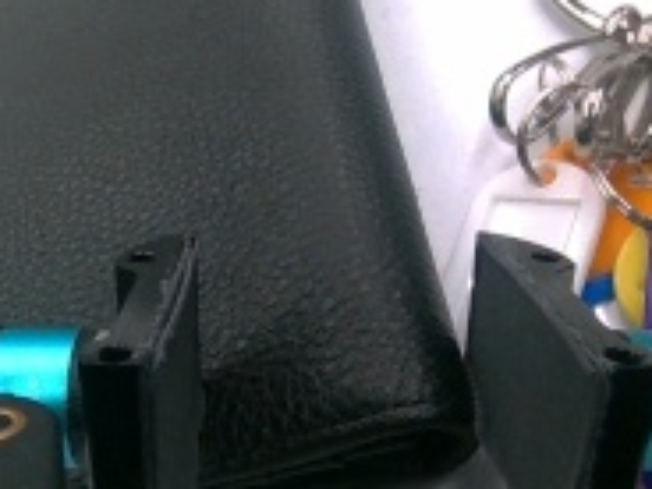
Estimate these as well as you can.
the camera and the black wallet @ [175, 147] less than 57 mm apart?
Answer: no
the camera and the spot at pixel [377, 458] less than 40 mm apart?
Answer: no
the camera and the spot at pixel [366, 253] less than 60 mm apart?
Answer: no
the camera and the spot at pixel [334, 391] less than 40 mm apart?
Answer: no
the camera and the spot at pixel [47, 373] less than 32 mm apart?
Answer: no
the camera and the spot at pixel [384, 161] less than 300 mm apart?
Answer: yes
